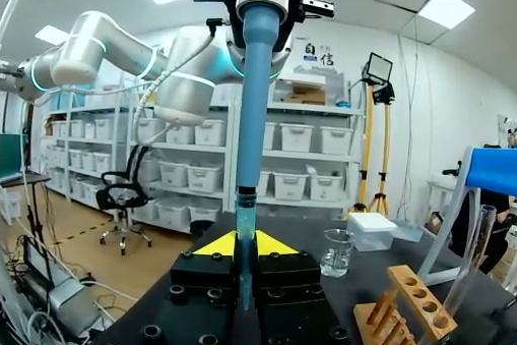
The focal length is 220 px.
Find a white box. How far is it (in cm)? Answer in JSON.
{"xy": [296, 134], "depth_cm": 179.5}
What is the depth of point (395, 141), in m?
2.08
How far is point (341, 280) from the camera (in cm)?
32.6
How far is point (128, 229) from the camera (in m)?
1.79
